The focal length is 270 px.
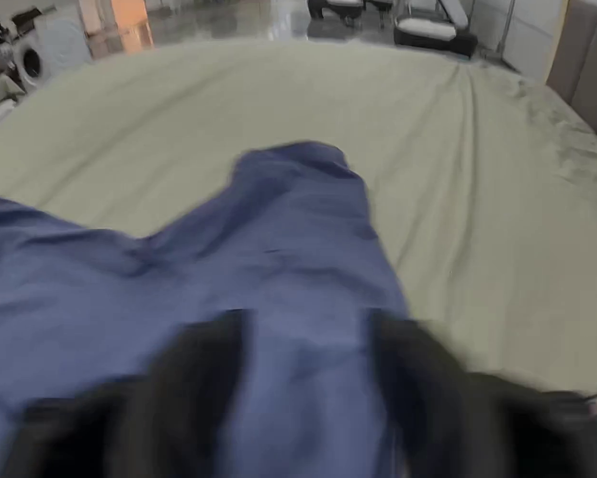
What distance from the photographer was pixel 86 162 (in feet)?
1.038

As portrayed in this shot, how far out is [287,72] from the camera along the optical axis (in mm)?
478

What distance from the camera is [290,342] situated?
14.6 centimetres

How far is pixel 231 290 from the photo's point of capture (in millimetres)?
171

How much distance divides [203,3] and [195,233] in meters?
7.423

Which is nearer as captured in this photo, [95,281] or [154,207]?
[95,281]

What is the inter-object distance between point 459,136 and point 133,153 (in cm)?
47.2

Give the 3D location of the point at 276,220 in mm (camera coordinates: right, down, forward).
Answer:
(-16, -14, 205)

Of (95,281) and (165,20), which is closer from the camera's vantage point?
(95,281)

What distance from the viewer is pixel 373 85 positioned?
43.4 centimetres

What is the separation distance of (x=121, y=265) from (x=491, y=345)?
0.292 metres

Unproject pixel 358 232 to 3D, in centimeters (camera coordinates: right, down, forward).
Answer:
(4.5, -0.4, 20.2)

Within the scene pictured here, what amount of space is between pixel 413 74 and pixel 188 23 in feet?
15.767

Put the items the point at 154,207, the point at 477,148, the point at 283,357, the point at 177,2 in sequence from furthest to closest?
the point at 177,2 > the point at 477,148 > the point at 154,207 > the point at 283,357

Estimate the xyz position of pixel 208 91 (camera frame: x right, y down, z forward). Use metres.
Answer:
(-0.169, -0.265, 0.430)

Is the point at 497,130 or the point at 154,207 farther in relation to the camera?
the point at 497,130

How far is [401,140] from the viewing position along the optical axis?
0.328m

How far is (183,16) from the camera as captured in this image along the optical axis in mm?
4020

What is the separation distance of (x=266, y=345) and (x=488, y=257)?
0.212 meters

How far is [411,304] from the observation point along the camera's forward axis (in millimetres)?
199

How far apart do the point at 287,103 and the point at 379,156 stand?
0.183 meters

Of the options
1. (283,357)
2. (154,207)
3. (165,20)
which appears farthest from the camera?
(165,20)

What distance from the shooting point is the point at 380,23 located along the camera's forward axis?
2.758 m
